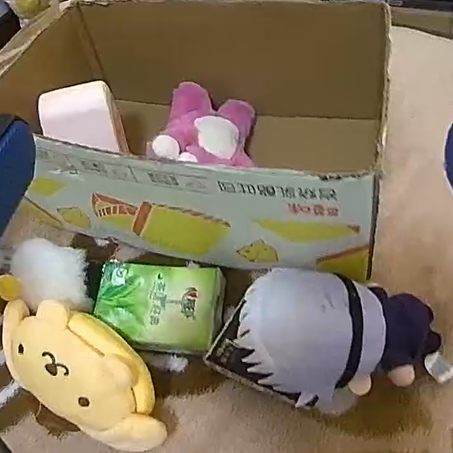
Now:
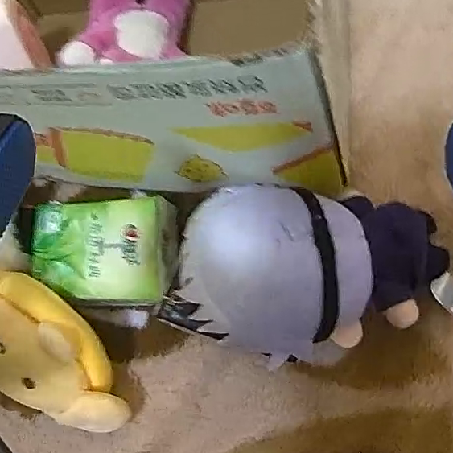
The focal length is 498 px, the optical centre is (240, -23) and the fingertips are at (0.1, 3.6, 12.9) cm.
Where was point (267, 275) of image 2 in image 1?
[310, 332]
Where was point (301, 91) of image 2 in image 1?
[361, 204]
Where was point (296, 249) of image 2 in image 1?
[335, 315]
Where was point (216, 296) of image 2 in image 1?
[268, 345]
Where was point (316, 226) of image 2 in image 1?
[351, 300]
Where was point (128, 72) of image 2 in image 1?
[237, 173]
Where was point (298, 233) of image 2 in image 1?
[338, 303]
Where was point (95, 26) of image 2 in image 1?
[177, 123]
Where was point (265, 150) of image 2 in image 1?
[316, 243]
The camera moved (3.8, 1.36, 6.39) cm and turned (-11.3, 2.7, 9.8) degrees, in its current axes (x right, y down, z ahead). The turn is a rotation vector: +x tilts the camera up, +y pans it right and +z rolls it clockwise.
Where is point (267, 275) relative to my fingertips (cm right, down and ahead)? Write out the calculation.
In image 1: (310, 332)
Lens distortion: too large to triangulate
Depth ~ 14.9 cm
Right of the camera ~ 0.9 cm
Down from the camera ~ 10.2 cm
Offset = (right, down, depth) - fingertips = (0.9, 10.2, 14.9) - (0.1, 3.6, 12.9) = (0.8, 6.6, 2.0) cm
Is that point where the fingertips would close? no
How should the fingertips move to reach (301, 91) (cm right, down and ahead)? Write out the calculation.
In image 1: (361, 204)
Lens distortion: too large to triangulate
Depth ~ 16.1 cm
Right of the camera = (x - centre x) * depth / focal length = (301 - 240) * 16.1 / 498 = 2.0 cm
Down from the camera = (y - centre y) * depth / focal length = (91 - (-23)) * 16.1 / 498 = 3.7 cm
Offset = (right, down, depth) - fingertips = (2.0, 3.7, 16.1) - (0.1, 3.6, 12.9) = (1.9, 0.1, 3.2) cm
Is that point where the fingertips would close? no
